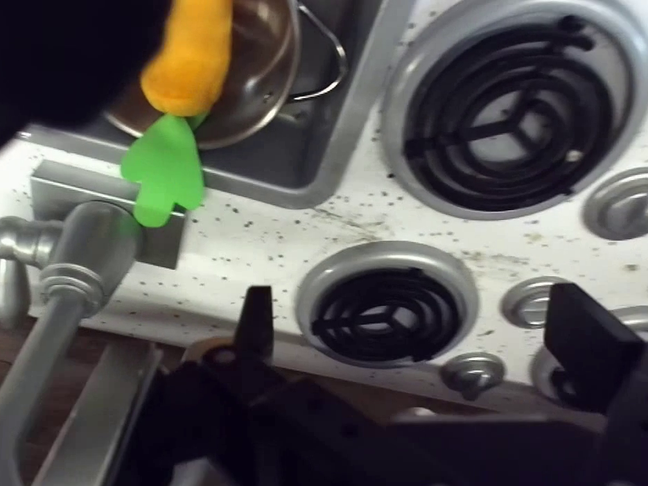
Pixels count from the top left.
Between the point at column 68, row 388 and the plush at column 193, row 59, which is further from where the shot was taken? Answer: The point at column 68, row 388
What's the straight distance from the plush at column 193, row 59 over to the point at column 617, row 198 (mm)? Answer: About 244 mm
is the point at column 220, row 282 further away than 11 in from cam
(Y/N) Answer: Y
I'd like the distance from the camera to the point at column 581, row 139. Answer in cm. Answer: About 25.9 cm
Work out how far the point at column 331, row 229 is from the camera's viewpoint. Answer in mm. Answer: About 332 mm
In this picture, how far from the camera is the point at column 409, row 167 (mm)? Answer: About 280 mm
